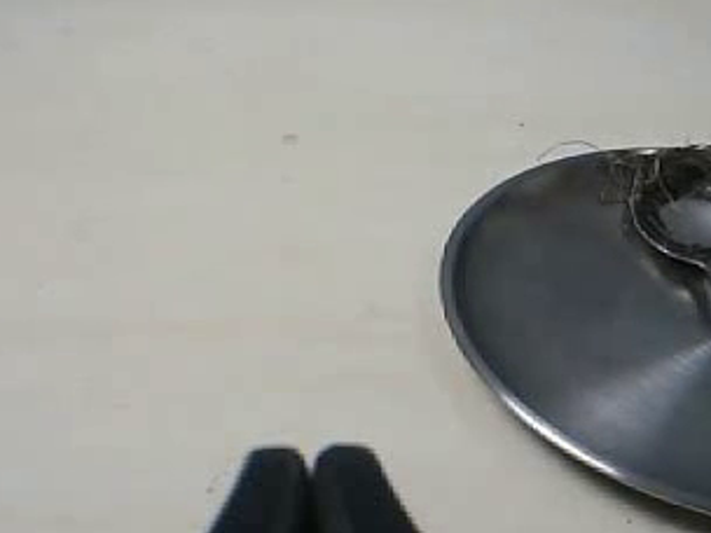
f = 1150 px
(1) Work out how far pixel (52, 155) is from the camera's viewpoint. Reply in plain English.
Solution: The camera is separated from pixel (52, 155) by 495 mm.
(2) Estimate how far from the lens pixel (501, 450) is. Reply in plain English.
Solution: Measured from the camera, pixel (501, 450) is 362 mm away.
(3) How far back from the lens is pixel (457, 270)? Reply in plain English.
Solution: The distance between the lens and pixel (457, 270) is 418 mm.
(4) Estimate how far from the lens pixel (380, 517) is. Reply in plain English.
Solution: The estimated depth of pixel (380, 517) from the camera is 100 mm.
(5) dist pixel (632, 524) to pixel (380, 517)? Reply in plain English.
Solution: distance from pixel (632, 524) to pixel (380, 517) is roughly 259 mm
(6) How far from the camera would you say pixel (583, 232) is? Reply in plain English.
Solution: The camera is separated from pixel (583, 232) by 452 mm.
